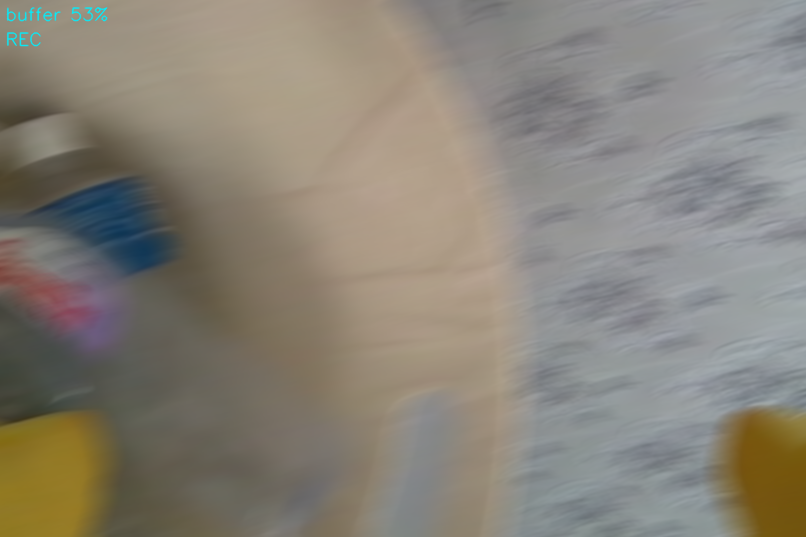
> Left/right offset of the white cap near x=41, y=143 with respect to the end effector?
left by 0.175 m
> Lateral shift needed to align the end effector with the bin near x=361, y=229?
left by 0.021 m
